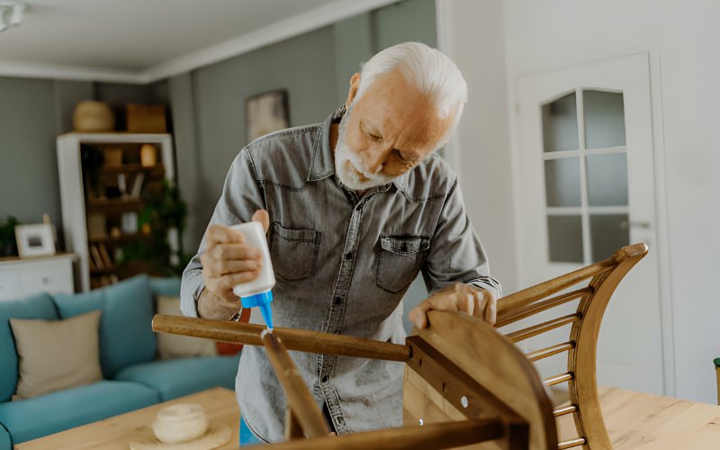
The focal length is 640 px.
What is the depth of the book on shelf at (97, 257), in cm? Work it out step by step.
Opposite edges: (96, 243), (99, 271)
Physical span ≈ 29.3 cm
Span in the image = √((99 - 96)² + (271 - 243)²) = 28 px
Depth = focal length · physical span / span in the image = 640 · 29.3 / 28 = 669.7 cm
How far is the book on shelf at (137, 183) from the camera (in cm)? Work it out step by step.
Opposite edges: (142, 172), (133, 198)
Physical span ≈ 30.8 cm
Span in the image = √((142 - 133)² + (198 - 172)²) = 28 px
Depth = focal length · physical span / span in the image = 640 · 30.8 / 28 = 704.0 cm
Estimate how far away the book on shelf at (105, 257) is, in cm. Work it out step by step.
Opposite edges: (98, 242), (109, 268)
Physical span ≈ 29.9 cm
Span in the image = √((109 - 98)² + (268 - 242)²) = 28 px
Depth = focal length · physical span / span in the image = 640 · 29.9 / 28 = 683.4 cm
